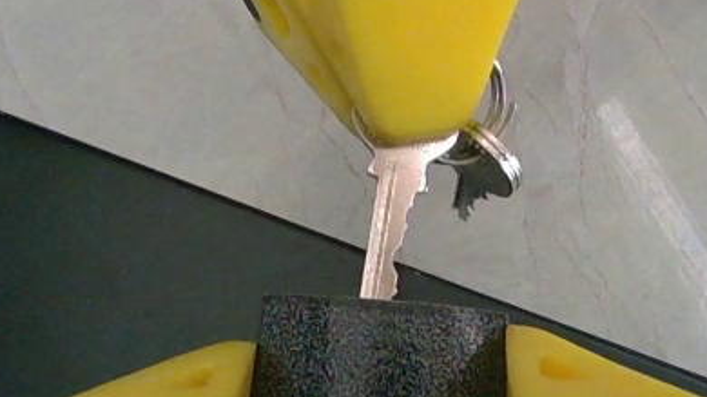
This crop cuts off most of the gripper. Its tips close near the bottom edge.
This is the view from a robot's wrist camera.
Input: From the wrist camera, does the key at x=488, y=174 show up left or right of the gripper?
Output: right
Input: From where this photo was taken, how far away is the key at x=488, y=174 (cm)? Digits only.
Output: 11.4
